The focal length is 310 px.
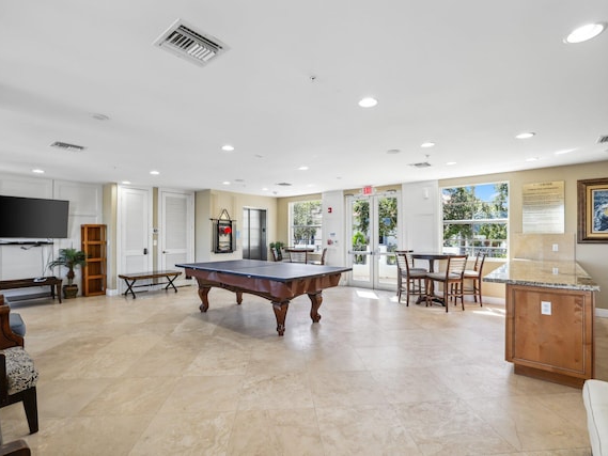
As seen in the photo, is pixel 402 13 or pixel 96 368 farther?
pixel 96 368

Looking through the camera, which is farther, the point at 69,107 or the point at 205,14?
the point at 69,107

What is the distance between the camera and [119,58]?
79.7 inches

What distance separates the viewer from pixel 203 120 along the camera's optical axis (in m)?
3.13

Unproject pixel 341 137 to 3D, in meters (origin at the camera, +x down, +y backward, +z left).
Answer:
(-1.06, -3.67, -0.43)

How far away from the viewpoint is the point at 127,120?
3.12 metres

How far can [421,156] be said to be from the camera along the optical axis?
4607 mm

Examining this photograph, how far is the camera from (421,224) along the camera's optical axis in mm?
6799

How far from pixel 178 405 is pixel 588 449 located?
279cm

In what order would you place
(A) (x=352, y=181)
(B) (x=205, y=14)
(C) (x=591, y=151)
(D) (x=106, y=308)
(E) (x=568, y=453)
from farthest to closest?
(A) (x=352, y=181) > (D) (x=106, y=308) > (C) (x=591, y=151) > (E) (x=568, y=453) > (B) (x=205, y=14)

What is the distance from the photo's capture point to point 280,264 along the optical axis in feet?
18.2

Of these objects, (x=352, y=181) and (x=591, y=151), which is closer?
(x=591, y=151)

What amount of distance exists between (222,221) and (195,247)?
3.40ft

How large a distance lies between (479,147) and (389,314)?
282 cm

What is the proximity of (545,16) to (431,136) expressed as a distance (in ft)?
6.57

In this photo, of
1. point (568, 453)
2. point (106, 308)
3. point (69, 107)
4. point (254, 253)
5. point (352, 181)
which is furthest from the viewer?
point (254, 253)

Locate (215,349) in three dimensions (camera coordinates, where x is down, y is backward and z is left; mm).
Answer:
(1409, -3629, 1027)

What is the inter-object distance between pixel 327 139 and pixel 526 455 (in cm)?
323

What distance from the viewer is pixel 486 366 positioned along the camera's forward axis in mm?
3151

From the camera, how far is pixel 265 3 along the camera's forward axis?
156 cm

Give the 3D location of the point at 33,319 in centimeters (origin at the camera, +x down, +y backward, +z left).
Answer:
(143, -488, 422)

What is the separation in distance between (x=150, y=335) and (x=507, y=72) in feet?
15.3

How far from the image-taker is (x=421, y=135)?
361 centimetres
